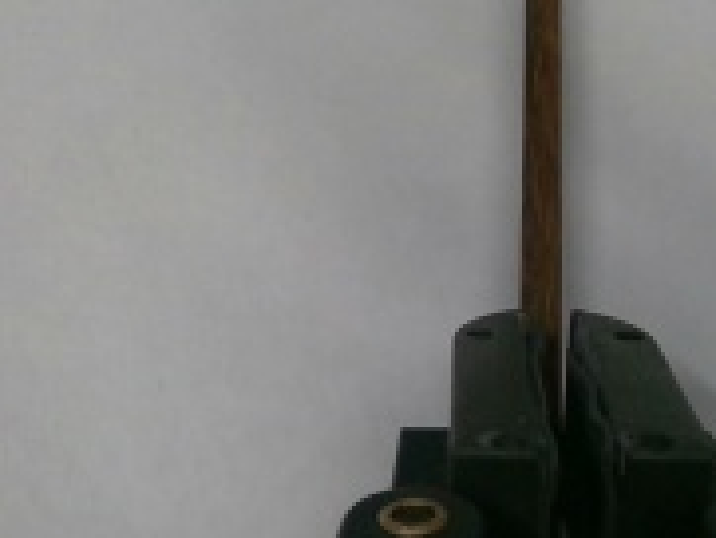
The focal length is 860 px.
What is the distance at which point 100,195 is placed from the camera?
130 mm

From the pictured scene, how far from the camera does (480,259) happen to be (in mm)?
121

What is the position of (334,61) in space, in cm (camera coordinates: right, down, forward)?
(-0.3, -3.2, 13.4)

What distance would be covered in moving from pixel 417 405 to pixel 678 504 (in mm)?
50

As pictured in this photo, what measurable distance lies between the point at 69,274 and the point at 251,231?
26 mm

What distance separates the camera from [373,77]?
13.3 cm

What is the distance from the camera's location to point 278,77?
13.4cm

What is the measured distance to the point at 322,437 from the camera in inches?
4.51

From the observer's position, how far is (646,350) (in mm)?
86

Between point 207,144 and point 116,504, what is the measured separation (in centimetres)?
5.3

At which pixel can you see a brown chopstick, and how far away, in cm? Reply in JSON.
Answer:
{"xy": [539, 81], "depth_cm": 13.0}

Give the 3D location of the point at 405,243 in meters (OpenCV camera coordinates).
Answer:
(0.007, -0.004, 0.123)

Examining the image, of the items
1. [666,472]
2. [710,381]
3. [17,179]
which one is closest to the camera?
[666,472]

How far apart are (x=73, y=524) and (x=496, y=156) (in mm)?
77

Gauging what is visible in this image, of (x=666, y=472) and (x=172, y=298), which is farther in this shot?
(x=172, y=298)

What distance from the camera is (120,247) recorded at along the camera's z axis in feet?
0.417

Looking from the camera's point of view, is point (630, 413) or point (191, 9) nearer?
point (630, 413)

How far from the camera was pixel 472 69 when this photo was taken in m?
0.132
